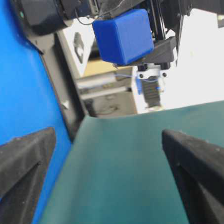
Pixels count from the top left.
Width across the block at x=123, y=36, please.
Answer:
About 0.051 meters.
